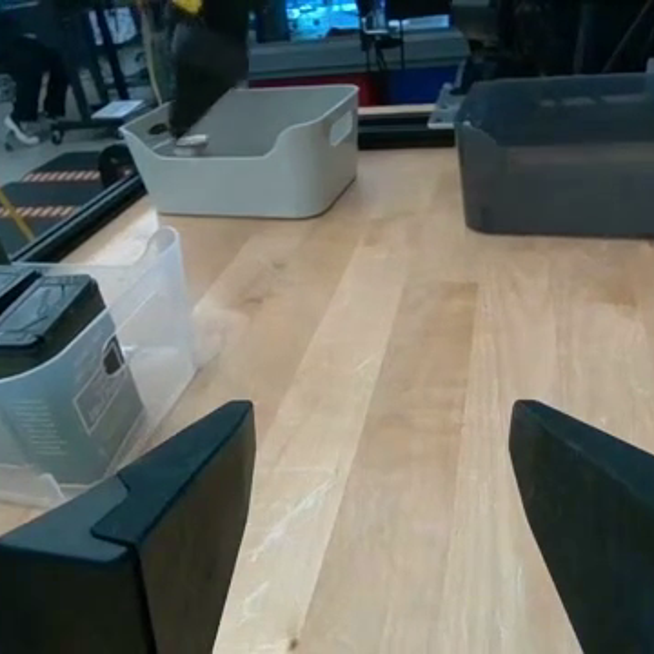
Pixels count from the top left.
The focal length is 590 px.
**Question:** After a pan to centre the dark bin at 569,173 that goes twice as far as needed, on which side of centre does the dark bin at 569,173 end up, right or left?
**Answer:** left

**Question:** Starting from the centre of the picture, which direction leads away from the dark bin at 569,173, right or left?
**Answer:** left

